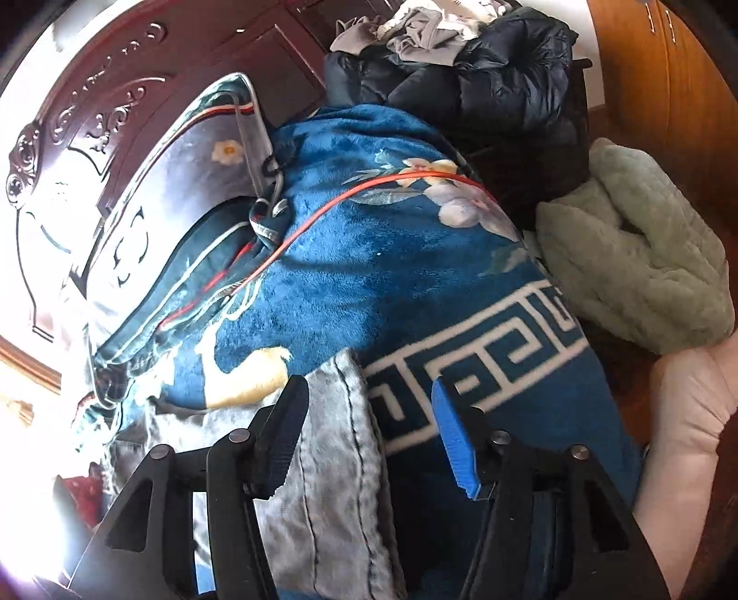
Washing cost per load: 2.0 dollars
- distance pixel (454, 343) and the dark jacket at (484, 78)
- 16.1 in
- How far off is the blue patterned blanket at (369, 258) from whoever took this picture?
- 9.1 in
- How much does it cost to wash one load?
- Washing one load costs 2.0 dollars.
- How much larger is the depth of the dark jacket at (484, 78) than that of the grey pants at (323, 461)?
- 5.0 in
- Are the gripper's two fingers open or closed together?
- The gripper's fingers are open, with a gap between them.
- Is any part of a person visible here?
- Yes, a person's bare arm is visible at the right edge.
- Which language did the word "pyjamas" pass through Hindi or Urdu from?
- Persian
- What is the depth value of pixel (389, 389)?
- 6.9 in
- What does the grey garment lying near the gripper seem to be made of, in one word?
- Denim
